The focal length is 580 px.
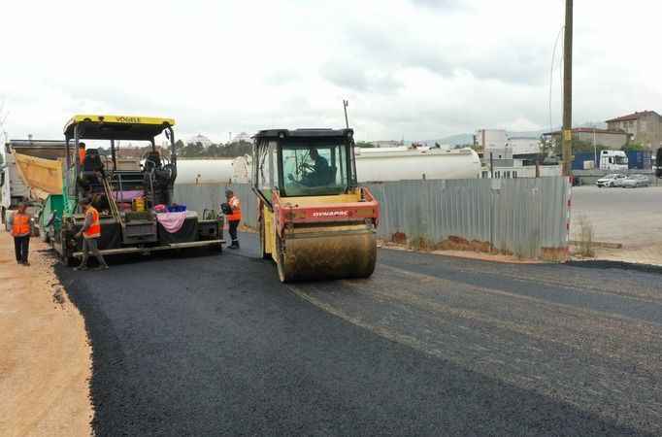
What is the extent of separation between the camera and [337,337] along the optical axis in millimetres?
5844

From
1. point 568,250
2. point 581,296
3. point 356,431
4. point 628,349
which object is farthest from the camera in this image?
point 568,250

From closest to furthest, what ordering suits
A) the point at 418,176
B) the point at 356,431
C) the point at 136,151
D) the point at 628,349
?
the point at 356,431
the point at 628,349
the point at 136,151
the point at 418,176

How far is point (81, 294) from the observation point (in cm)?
851

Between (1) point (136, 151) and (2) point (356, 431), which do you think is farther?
(1) point (136, 151)

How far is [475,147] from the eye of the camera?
4897cm

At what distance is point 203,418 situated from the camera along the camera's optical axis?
406 centimetres

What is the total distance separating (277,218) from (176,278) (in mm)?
2442

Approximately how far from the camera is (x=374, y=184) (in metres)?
16.2

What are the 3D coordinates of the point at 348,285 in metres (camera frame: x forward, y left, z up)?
(8.36, -0.26, -0.97)

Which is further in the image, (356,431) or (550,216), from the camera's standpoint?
(550,216)

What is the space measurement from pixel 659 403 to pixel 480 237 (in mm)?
8497

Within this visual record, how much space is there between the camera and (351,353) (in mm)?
5297

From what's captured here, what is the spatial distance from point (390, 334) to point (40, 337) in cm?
389

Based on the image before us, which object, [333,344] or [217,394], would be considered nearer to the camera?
[217,394]

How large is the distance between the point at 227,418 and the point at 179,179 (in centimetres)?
2805

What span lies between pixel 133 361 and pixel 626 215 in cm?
2049

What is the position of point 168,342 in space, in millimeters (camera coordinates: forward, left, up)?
(5887, 1663, -1266)

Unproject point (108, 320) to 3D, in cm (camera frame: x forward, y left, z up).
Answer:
(684, 265, -122)

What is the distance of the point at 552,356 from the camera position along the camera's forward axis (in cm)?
507

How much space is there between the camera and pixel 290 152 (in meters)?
9.02

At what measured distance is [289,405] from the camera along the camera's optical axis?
4203mm

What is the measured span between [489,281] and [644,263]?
3222 millimetres
